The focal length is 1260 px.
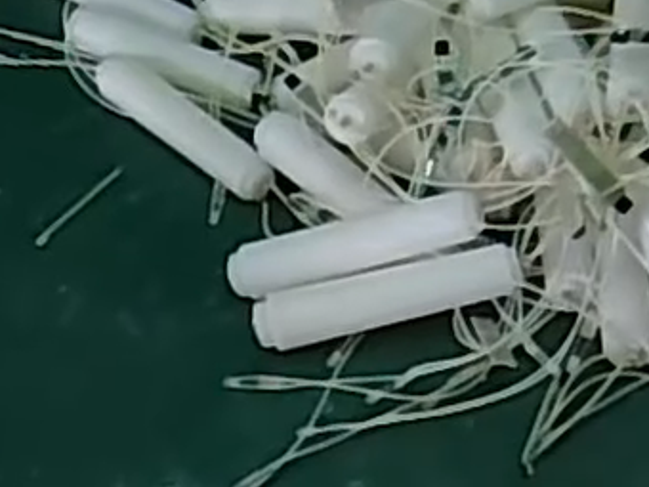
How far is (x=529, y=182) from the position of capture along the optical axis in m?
0.399

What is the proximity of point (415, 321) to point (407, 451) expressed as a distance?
4.9 centimetres

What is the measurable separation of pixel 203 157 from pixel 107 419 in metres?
0.112

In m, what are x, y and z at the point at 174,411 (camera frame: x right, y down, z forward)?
(-0.049, 0.055, 0.419)

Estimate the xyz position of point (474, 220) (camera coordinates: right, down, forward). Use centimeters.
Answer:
(4.9, -0.7, 40.8)

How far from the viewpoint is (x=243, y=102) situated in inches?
19.23

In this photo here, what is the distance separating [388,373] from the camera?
41.6cm

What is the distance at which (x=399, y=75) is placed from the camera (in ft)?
1.380

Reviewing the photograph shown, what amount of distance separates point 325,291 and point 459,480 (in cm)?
7.7

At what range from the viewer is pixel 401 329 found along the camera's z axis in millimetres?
426

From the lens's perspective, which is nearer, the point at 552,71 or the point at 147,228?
the point at 552,71

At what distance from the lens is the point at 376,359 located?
42.0cm

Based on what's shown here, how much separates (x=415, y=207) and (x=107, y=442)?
12.5 cm

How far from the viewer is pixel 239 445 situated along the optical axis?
0.407 meters

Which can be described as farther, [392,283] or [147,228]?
[147,228]

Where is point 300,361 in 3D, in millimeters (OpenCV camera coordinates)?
(-8, 40, 426)

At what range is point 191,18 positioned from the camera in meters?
0.520

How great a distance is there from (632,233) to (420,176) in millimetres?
76

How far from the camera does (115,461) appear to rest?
0.409 meters

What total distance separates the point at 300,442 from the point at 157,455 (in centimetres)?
4.6

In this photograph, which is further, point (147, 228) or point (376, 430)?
point (147, 228)
